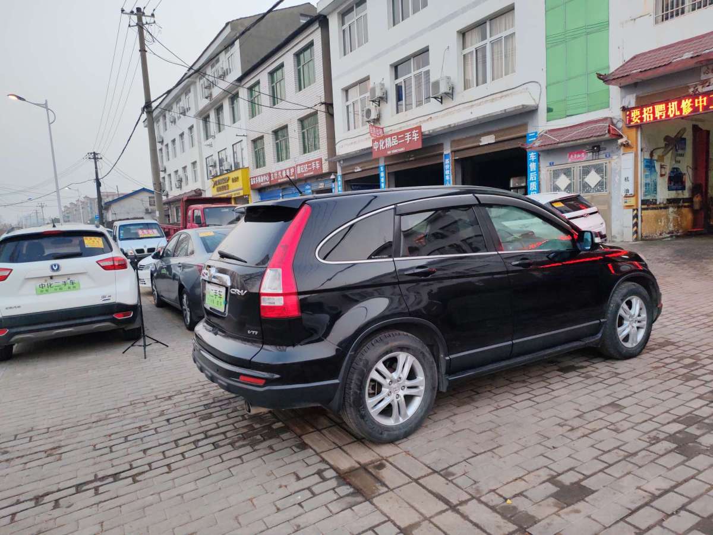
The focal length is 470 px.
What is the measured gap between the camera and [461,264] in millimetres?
3531

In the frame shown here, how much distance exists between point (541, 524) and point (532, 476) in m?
0.42

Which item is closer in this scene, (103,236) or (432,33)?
(103,236)

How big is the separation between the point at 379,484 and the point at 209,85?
36269 mm

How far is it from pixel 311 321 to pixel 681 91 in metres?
11.9

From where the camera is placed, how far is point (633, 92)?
11.7 meters

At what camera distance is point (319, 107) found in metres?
23.8

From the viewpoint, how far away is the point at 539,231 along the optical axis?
4082mm

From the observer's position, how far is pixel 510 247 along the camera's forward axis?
12.6 feet

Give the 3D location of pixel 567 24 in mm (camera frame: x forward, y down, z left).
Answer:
(12914, -6643, -5765)

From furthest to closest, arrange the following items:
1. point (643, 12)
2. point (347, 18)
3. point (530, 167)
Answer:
point (347, 18) → point (530, 167) → point (643, 12)

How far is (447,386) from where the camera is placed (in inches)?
138

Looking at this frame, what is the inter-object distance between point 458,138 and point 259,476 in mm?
15633

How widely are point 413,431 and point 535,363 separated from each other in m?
1.92

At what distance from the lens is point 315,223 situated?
321cm

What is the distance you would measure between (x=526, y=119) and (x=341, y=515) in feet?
46.6

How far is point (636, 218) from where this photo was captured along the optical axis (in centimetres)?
1215

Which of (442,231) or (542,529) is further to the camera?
(442,231)

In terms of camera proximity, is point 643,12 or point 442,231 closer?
point 442,231

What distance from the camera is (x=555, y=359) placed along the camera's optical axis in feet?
15.7

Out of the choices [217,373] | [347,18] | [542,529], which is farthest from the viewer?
[347,18]

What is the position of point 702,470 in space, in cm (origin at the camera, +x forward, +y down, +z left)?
(271, 117, -199)

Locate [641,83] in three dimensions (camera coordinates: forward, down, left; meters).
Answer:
(11.53, -4.49, -6.96)
